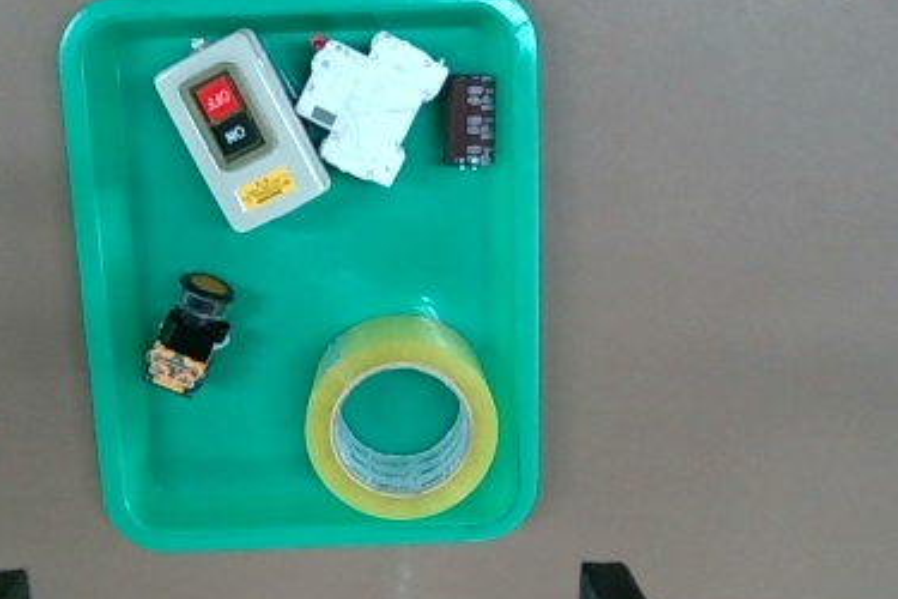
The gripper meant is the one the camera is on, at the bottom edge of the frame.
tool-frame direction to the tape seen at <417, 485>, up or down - Down
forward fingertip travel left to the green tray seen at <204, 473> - 41.4 cm
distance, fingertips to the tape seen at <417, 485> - 39.5 cm
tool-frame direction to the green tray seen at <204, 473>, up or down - Down
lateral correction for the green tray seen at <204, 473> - Left
